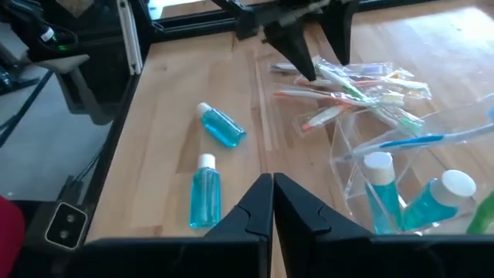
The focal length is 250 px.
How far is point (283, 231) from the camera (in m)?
0.084
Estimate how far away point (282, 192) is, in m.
0.084
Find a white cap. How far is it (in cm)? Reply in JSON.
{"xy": [453, 188], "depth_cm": 18.5}
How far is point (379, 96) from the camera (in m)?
0.370
